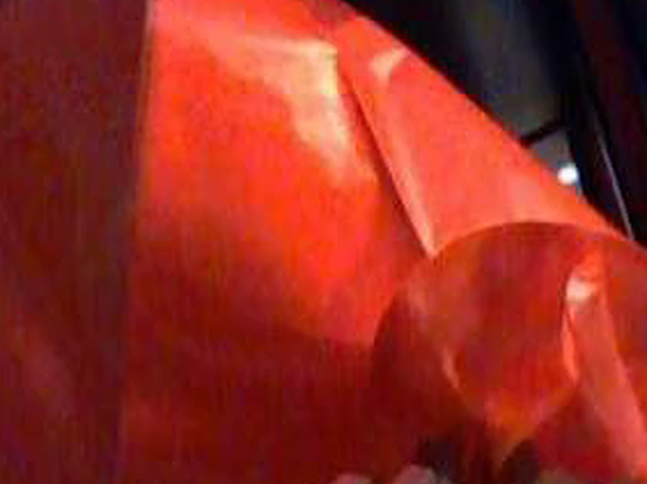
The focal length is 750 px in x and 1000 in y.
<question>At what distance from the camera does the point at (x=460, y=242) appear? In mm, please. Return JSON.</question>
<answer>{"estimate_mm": 201}</answer>
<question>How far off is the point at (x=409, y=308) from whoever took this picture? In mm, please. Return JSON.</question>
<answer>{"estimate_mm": 205}</answer>
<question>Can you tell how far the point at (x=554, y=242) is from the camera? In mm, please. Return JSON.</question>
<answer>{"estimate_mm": 192}</answer>
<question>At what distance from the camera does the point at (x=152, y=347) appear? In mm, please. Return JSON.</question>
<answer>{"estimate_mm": 224}</answer>
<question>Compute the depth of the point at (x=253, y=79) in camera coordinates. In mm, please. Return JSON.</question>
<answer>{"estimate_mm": 209}</answer>
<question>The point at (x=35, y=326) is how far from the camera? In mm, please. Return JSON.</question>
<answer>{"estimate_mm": 238}</answer>
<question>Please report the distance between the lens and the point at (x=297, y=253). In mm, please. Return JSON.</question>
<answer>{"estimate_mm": 214}</answer>
